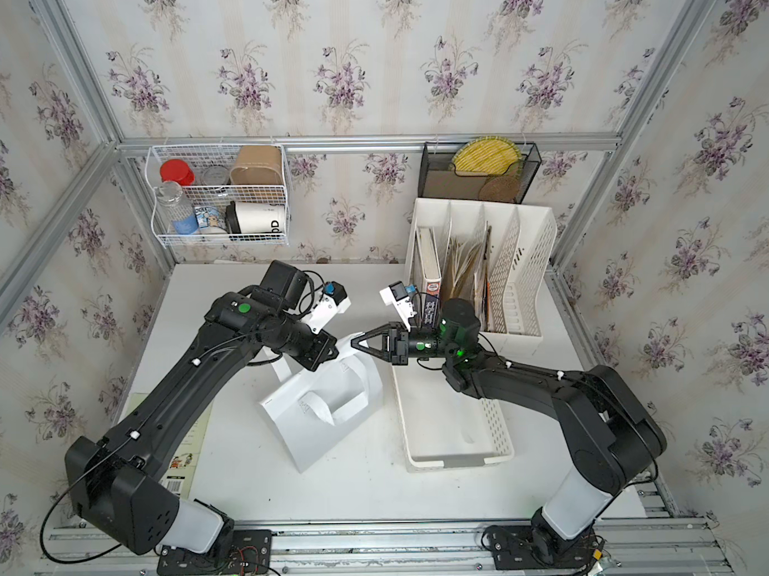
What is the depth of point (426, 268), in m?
0.873
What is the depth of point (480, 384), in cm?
65.9
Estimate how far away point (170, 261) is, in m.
1.226
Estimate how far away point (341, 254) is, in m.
1.249
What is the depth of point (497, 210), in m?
0.991
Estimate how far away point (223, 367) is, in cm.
58.9
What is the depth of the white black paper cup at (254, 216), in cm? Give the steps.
Edges: (224, 216), (284, 216)
Real span: about 13.7 cm
Span in pixels = 284 - 224 = 60 px
Focal length: about 410 px
Distance from the camera = focal length * real span / span in pixels = 410 * 13.7 / 60 = 93.6 cm
